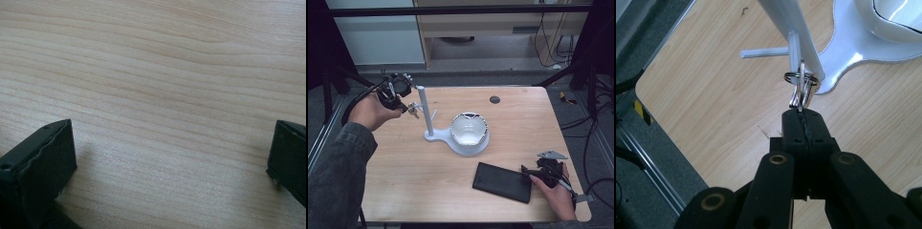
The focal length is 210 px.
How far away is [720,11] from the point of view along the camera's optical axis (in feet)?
1.27

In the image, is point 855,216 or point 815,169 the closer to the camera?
point 855,216

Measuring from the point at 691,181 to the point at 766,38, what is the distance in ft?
3.37

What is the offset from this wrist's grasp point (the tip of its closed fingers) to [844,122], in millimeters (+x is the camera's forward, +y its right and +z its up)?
(199, 100, -5)

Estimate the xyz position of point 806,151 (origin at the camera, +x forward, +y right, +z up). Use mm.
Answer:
(81, 15, -14)

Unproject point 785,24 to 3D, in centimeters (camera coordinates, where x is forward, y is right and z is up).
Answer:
(13.5, 1.1, 5.9)

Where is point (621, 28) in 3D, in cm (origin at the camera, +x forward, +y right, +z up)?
(126.0, -87.1, 51.2)

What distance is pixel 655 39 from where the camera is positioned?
123.4 centimetres

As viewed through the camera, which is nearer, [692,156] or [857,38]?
[857,38]

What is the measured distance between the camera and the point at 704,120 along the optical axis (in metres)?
0.40

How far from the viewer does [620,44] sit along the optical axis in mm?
1313

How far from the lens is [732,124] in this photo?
1.231 feet

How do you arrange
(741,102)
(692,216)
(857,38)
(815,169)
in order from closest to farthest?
(692,216)
(815,169)
(857,38)
(741,102)

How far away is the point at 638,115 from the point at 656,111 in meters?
1.02

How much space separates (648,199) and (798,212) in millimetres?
1246

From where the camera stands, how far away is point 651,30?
1243 mm

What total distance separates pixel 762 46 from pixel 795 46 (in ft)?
0.78

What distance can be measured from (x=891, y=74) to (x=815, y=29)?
0.14 metres

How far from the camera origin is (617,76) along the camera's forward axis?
1.34 metres

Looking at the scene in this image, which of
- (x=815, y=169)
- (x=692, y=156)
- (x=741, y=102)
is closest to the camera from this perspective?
(x=815, y=169)

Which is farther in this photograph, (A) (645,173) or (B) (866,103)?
(A) (645,173)

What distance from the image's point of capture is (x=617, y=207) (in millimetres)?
1339

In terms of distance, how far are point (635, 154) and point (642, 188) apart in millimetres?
210

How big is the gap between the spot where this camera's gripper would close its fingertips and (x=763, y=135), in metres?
0.24

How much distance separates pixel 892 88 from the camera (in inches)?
11.42

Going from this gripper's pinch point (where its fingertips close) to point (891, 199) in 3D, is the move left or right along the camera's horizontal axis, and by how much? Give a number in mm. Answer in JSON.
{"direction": "right", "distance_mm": 17}

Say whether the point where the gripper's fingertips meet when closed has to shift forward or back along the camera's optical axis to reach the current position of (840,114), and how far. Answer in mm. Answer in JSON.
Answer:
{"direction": "forward", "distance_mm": 201}
